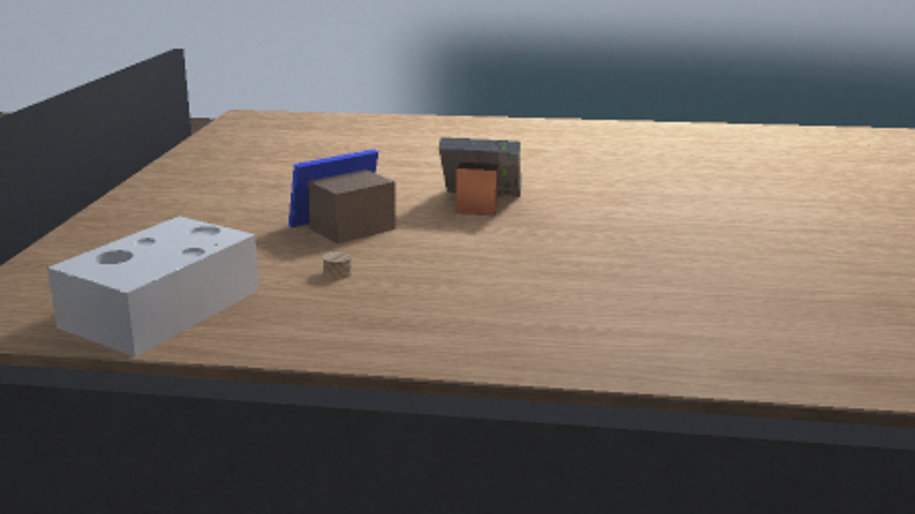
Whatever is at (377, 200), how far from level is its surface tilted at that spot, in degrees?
90

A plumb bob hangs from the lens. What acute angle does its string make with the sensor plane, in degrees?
22

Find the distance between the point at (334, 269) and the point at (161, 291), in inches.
8.8

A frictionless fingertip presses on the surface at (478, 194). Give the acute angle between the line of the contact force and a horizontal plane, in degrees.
0

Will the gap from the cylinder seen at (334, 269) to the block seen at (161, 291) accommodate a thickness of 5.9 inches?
no

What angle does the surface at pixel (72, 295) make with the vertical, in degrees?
0

